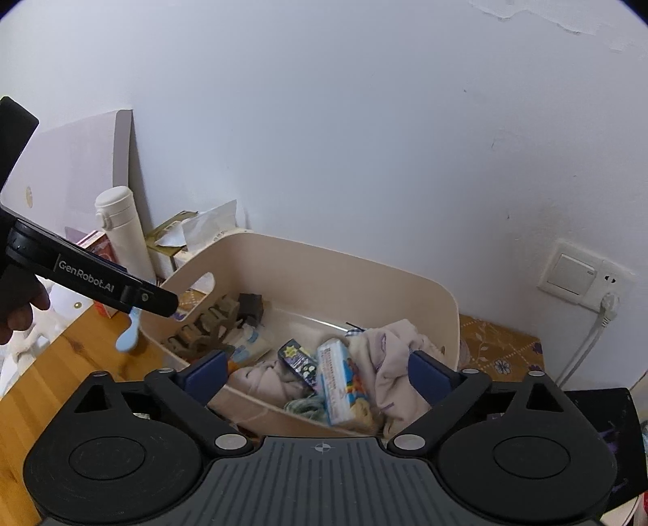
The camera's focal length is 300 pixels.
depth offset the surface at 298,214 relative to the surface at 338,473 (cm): 42
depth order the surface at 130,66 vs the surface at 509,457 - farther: surface at 130,66
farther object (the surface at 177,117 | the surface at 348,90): surface at 177,117
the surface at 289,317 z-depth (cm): 42
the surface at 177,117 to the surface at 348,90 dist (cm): 31
